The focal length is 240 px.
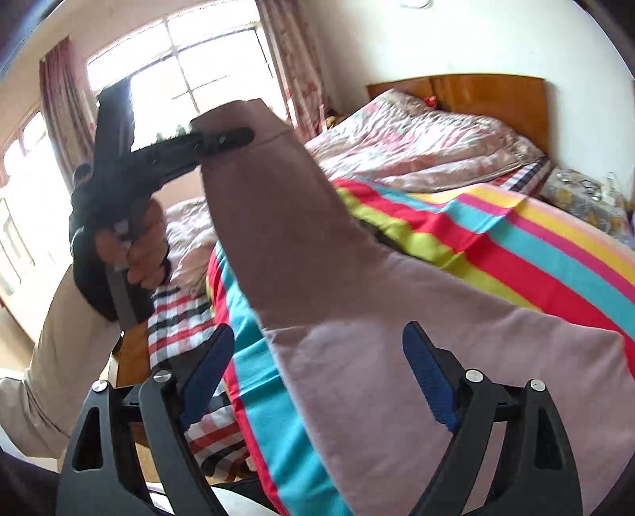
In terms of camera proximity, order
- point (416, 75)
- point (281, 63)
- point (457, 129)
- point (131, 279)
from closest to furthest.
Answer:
point (131, 279)
point (457, 129)
point (416, 75)
point (281, 63)

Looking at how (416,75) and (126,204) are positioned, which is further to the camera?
(416,75)

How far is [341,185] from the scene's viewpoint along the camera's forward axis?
0.586 meters

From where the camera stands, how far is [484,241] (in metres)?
0.308

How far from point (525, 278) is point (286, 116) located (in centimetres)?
230.2

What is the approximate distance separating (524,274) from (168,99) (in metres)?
2.520

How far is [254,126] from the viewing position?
0.209m

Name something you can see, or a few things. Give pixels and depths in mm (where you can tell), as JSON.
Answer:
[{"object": "person", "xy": [56, 357]}, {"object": "pants", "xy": [317, 278]}, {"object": "striped blanket", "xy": [516, 253], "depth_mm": 268}]

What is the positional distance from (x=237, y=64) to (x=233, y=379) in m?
2.527

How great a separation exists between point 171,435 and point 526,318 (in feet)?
0.942

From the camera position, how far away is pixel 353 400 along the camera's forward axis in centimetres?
18.5

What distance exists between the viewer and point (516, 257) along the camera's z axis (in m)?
0.264

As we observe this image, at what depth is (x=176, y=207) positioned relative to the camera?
1.308m

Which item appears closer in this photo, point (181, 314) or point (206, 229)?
point (181, 314)

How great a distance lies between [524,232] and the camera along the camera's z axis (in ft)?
0.952

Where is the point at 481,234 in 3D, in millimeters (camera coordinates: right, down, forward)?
(250, -43, 319)

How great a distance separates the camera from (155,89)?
4.544 ft

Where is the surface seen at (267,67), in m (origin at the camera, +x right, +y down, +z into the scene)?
(-0.512, -1.916, 1.810)
